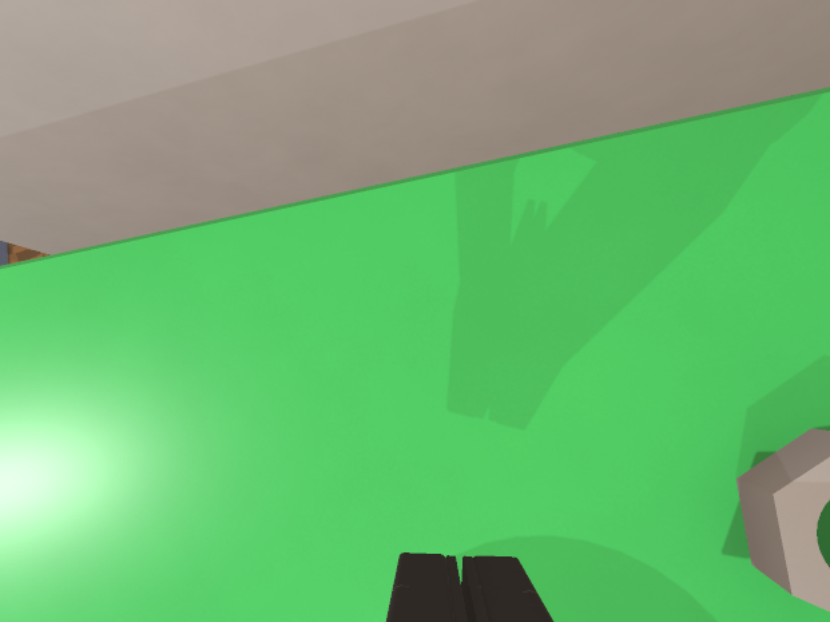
[request] Point the gripper at the nut: going by the camera picture, up or down? Reply in plain English.
[reply] In the wrist camera frame, the gripper points at the nut by going up.
[request] Work out how far the gripper fingertips are from pixel (709, 503). Reply in plain English.
[reply] Pixel (709, 503) is located 69 mm from the end effector's fingertips.
[request] how far till the fingertips are even with the nut
Reply in plain English.
[reply] Depth-wise, along the approach, the nut lies in front of the fingers by 17 mm.
[request] What up/down adjustment of the end effector, in its own frame, centers it on pixel (143, 258)? Reply in plain English.
[reply] To bring the jaws onto pixel (143, 258) vertically in the wrist view, the gripper should travel 59 mm up.
[request] How far apart sideways are the gripper tips and pixel (143, 258), and in what direction? Reply in plain English.
[reply] The TCP must translate sideways to align with pixel (143, 258), by 86 mm left.
[request] Tell me how much farther the gripper must advance to line up with pixel (636, 234). Reply in plain English.
[reply] Depth-wise, along the approach, pixel (636, 234) lies in front of the fingers by 50 mm.
